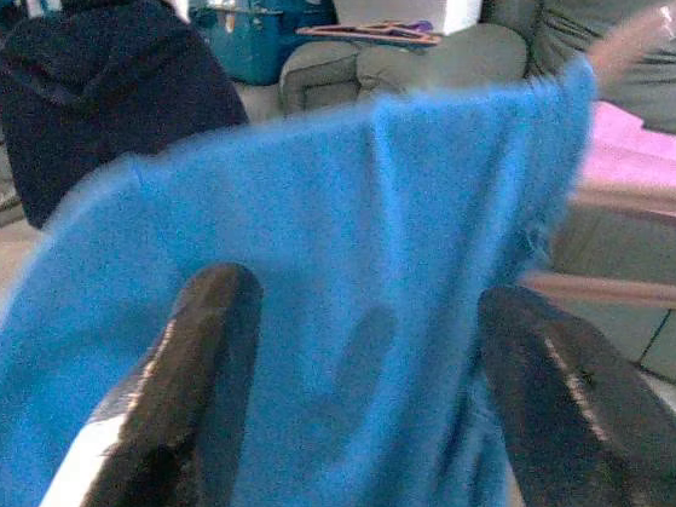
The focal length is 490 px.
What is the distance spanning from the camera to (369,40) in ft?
3.665

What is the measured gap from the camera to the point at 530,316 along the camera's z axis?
81 mm

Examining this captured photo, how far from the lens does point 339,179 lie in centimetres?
12.6

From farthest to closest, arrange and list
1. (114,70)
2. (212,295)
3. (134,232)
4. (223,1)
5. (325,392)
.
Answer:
1. (223,1)
2. (114,70)
3. (325,392)
4. (134,232)
5. (212,295)

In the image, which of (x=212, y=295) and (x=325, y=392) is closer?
(x=212, y=295)

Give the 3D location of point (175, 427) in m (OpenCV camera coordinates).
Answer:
(-0.020, 0.021, 0.057)

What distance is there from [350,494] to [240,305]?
9.2 cm

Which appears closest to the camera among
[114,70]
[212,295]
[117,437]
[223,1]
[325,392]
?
[117,437]

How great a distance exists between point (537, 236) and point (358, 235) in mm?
48

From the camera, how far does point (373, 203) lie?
128 millimetres

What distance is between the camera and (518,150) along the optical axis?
4.96 inches

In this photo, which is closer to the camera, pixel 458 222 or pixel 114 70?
pixel 458 222

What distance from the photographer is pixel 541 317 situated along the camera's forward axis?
0.259 ft

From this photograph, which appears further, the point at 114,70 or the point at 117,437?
the point at 114,70

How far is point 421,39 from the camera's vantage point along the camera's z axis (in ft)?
3.453

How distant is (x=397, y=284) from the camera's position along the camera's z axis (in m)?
0.132

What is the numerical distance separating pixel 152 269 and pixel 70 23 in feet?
2.026

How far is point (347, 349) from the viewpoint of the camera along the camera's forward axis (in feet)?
0.443

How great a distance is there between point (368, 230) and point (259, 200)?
0.098 feet

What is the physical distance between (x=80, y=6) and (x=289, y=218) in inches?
24.85

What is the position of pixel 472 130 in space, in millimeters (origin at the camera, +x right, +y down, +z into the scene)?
(34, -31, 124)

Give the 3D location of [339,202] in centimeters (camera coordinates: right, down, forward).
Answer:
(0.0, -1.3, 12.8)

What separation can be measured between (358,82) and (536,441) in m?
1.160
